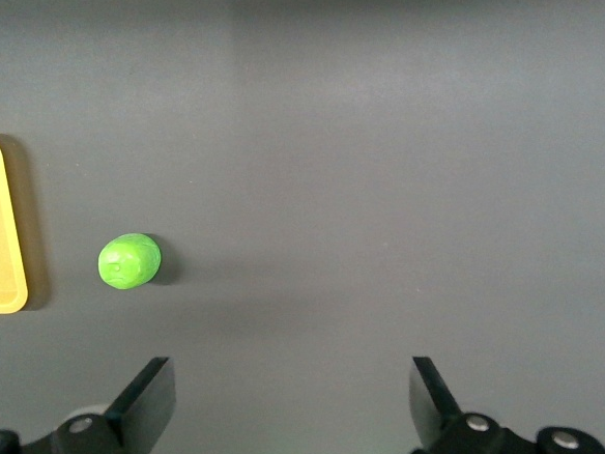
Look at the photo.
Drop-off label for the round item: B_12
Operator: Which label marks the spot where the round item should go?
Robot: B_12
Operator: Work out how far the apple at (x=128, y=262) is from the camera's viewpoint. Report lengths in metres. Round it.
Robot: 0.54
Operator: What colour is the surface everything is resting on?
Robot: Grey
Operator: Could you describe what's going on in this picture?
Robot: A small, round green object that looks like an apple sits on a plain grey surface. Part of a yellow object shows at the left edge, and two dark gripper fingers reach in from the bottom.
